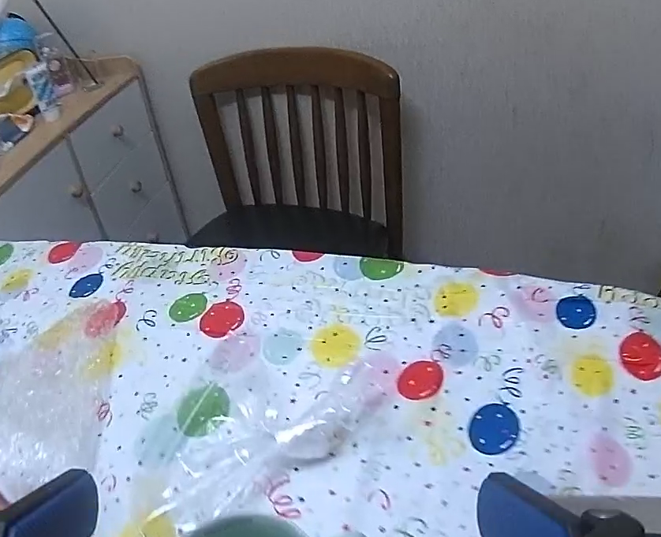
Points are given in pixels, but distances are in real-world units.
1. Judging from the image, how far is pixel 268,67 from pixel 337,162?
around 24.4 cm
2. I'd like to know the distance between pixel 393,205 and pixel 195,349.
around 74.5 cm
3. pixel 268,67 vs pixel 195,349, which is further away
pixel 268,67
4. Is it more than 30 cm from the camera to pixel 373,348?
yep
5. Which has the larger distance to the camera, pixel 337,162 or pixel 376,296?
pixel 337,162
